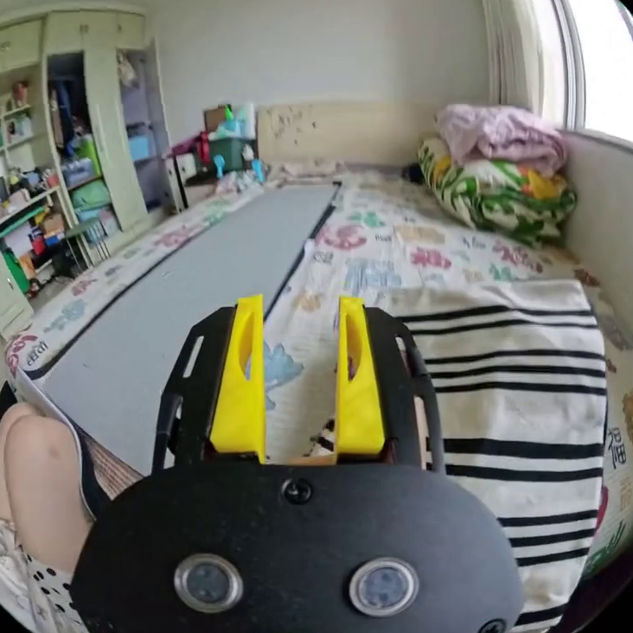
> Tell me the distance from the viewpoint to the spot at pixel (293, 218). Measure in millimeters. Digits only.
1436
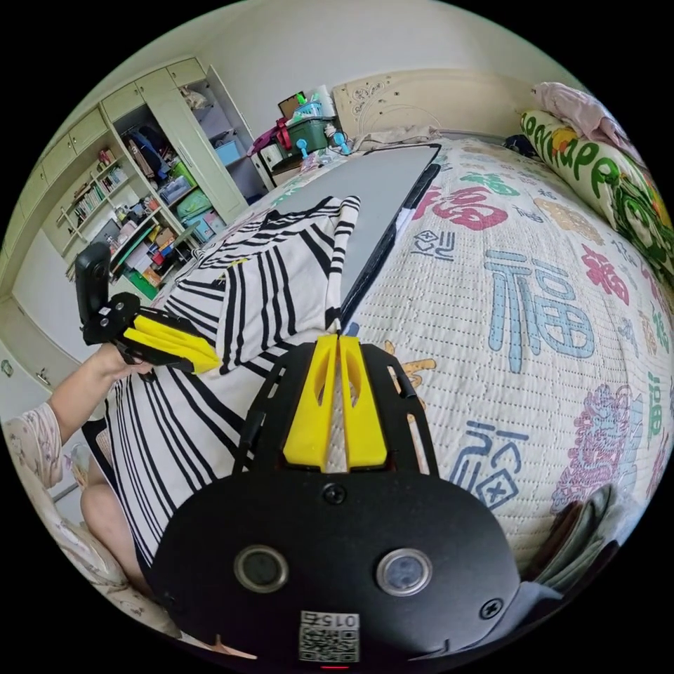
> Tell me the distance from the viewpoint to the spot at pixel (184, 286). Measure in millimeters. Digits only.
722
